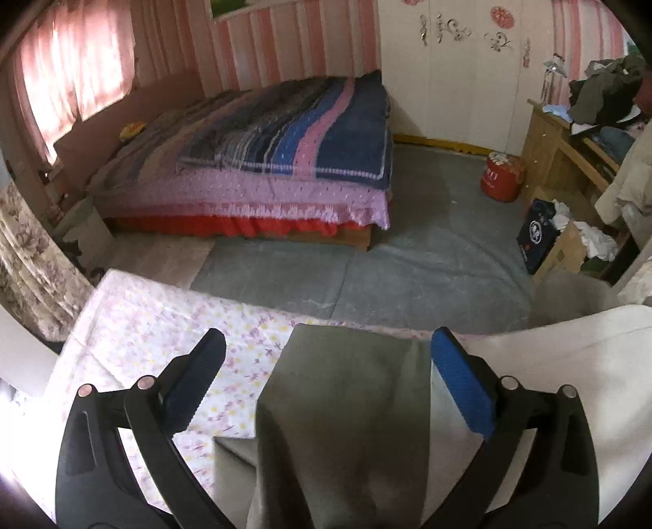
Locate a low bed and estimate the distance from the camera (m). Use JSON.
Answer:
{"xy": [253, 162], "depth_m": 0.901}

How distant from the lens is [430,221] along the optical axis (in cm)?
132.8

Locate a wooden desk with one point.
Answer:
(549, 147)

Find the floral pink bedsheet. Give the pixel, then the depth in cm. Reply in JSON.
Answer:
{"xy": [155, 325], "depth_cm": 17.8}

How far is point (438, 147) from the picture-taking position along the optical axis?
1955mm

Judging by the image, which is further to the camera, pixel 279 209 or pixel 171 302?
pixel 279 209

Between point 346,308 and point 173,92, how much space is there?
2.966 m

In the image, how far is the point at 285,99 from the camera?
1449 mm

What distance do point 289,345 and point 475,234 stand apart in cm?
140.0

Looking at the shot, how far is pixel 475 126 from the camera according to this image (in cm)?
171.3

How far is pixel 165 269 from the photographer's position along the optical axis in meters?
1.233

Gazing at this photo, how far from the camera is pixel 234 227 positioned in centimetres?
122.9

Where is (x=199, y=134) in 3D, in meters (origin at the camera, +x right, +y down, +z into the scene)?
(-0.715, -0.711, 1.157)

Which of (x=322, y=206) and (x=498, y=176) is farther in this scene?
(x=498, y=176)

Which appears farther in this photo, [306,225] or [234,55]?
[234,55]

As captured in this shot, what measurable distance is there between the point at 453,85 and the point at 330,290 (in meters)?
1.933

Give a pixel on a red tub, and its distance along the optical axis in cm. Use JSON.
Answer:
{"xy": [501, 176], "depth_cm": 130.8}

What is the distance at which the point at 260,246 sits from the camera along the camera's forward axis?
1.289 meters

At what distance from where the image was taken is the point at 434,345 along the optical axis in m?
0.103

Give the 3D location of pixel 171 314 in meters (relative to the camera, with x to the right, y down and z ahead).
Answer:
(-0.136, 0.047, 0.186)

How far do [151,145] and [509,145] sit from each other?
2.956 meters
